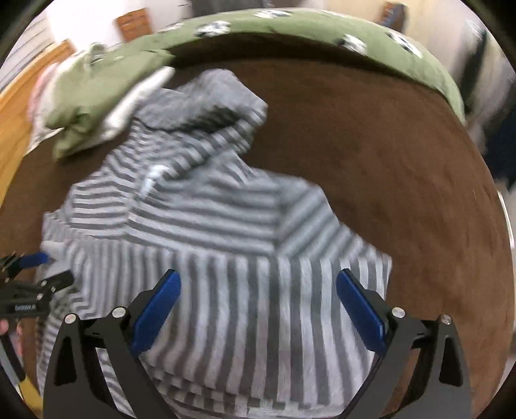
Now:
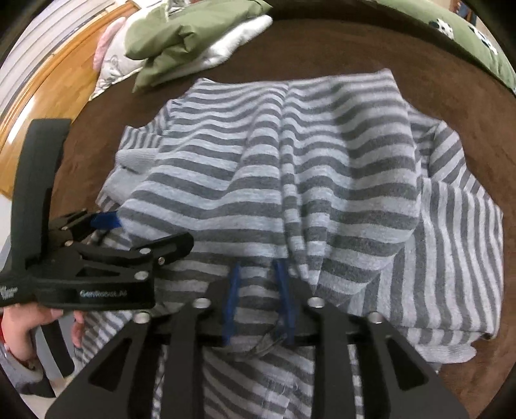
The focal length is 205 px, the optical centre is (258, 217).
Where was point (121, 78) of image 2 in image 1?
[49, 134]
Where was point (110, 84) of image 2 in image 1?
[41, 140]
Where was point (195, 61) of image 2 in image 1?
[94, 136]
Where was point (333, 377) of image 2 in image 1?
on the gripper
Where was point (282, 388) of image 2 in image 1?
out of view
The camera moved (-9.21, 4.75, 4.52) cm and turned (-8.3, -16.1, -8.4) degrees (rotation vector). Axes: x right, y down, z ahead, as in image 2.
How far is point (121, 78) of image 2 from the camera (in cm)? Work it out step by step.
In image 1: (49, 134)
Lens distortion: too large to triangulate
Depth ≈ 56.4 cm
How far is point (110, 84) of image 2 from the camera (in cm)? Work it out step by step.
In image 1: (41, 140)
Lens distortion: too large to triangulate
Depth ≈ 61.3 cm
